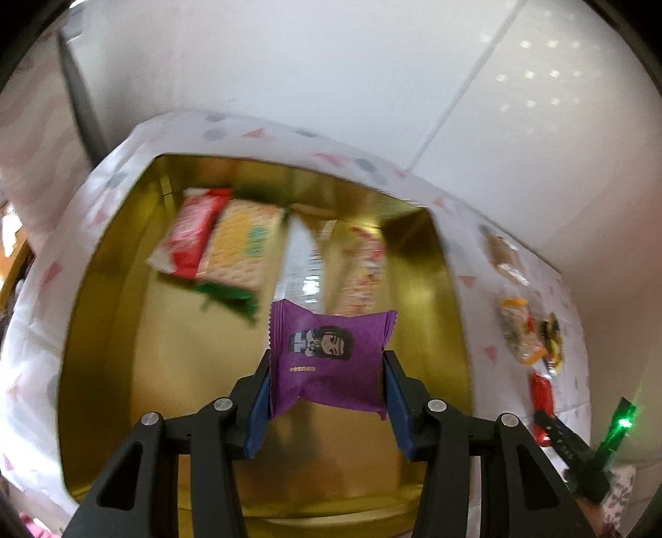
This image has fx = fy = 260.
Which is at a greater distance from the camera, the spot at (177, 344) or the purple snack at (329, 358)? The spot at (177, 344)
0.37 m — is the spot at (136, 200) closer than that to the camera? Yes
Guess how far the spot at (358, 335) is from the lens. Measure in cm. About 10.5 cm
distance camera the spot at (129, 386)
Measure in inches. About 5.1 in
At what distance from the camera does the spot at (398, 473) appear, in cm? About 16.0 cm
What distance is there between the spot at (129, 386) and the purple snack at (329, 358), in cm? About 15.2 cm
